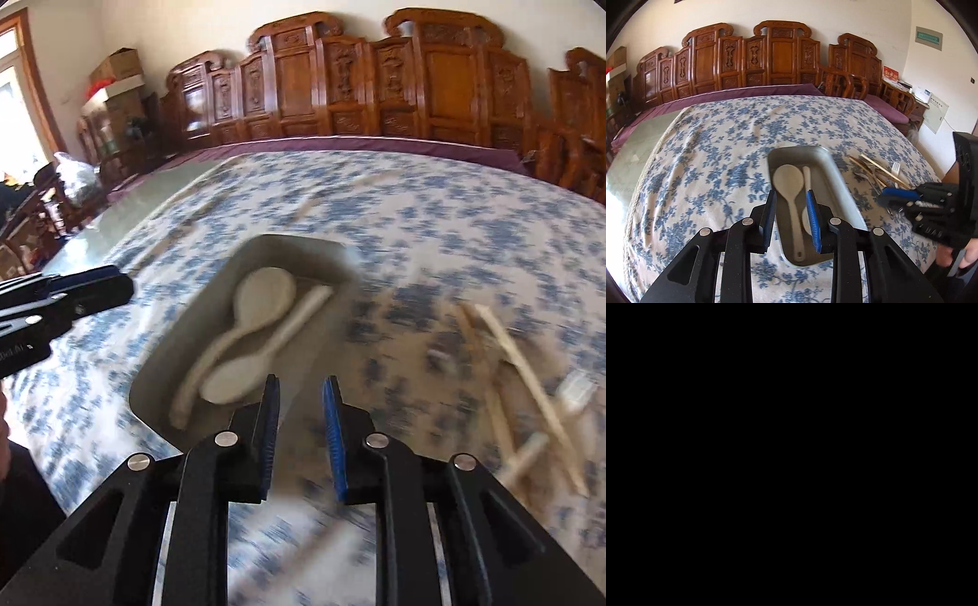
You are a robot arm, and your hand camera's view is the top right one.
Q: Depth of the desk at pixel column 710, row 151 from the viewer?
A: 0.33 metres
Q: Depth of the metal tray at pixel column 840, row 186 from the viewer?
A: 0.24 metres
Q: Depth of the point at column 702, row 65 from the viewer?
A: 0.89 metres
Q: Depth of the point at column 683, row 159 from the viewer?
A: 0.29 metres
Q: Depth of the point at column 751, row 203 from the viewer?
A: 0.24 metres
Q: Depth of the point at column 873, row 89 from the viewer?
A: 1.31 metres
